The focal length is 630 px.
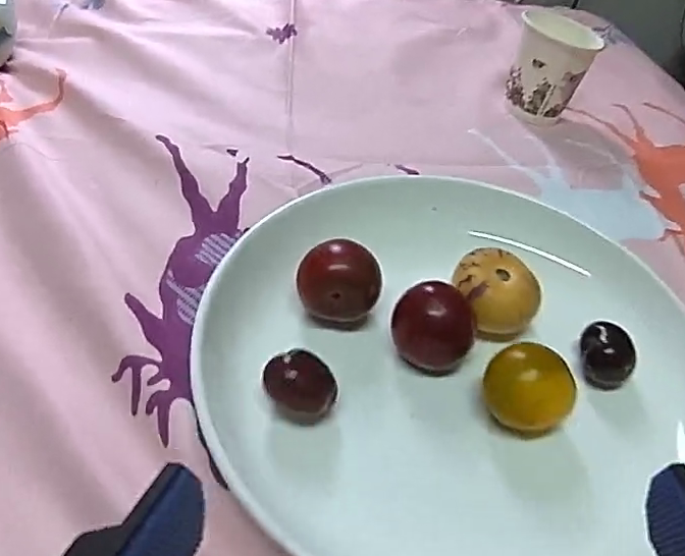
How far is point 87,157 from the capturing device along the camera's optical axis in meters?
0.39

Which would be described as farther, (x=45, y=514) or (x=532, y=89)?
(x=532, y=89)

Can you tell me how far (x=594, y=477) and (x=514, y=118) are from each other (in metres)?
0.33

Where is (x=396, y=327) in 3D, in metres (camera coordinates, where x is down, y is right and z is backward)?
(0.022, 0.024, -0.282)

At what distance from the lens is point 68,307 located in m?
0.30

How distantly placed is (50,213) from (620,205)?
0.38m

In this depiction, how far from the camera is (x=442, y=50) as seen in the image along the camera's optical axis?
1.869ft

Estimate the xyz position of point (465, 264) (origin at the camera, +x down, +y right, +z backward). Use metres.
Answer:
(-0.007, 0.060, -0.304)

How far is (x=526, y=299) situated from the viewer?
297 millimetres

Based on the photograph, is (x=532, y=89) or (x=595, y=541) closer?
(x=595, y=541)

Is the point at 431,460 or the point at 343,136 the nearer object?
the point at 431,460

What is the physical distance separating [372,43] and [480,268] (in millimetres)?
338

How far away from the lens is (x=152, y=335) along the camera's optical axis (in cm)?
28.8

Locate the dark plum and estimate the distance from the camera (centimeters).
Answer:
(299, 385), 24.8 centimeters

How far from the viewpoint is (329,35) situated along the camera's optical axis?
21.90 inches

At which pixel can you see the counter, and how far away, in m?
(16, 263), 0.315 m

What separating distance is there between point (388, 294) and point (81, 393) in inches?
6.33

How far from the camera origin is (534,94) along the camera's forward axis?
18.82 inches

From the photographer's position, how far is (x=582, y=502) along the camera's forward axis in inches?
9.70
